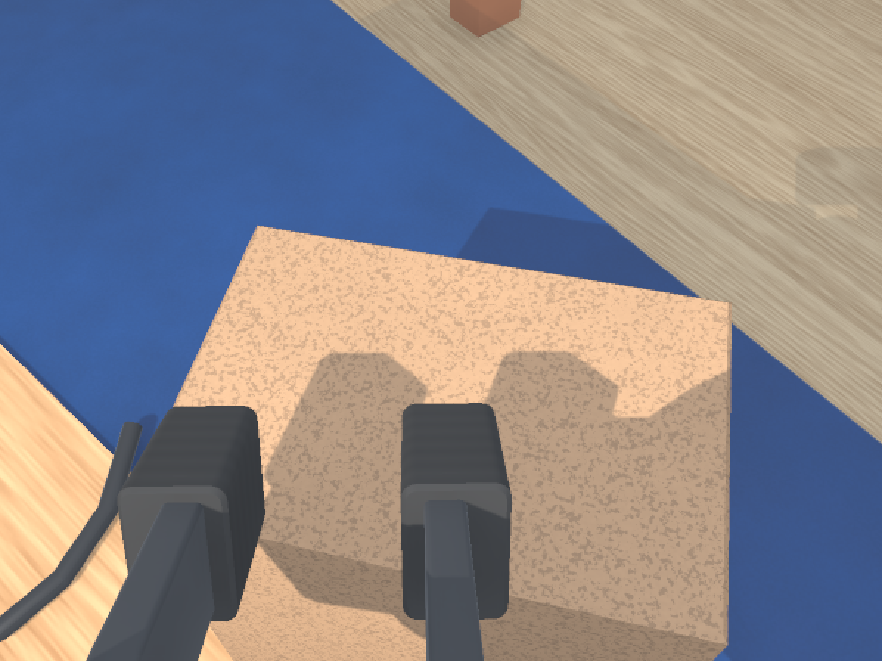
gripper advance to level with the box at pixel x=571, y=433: 2.1 centimeters
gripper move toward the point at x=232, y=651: 2.8 centimeters to the left; 7.6 centimeters down; 5.3 centimeters forward
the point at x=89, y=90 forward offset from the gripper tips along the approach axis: 25.0 centimeters
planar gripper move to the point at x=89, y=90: 11.6 centimeters to the left; 2.0 centimeters up
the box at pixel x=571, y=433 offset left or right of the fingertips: 3.3 centimeters to the right
